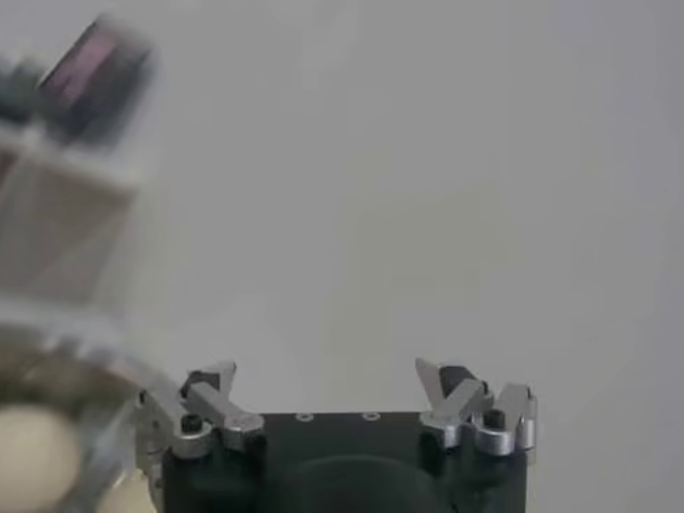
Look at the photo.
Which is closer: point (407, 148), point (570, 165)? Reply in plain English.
The closer one is point (570, 165).
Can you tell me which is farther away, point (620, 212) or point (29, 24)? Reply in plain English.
Farther: point (29, 24)
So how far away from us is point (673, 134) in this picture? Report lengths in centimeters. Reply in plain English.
Maybe 45.2 cm.
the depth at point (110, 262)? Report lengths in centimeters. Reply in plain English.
Depth: 91.7 cm.
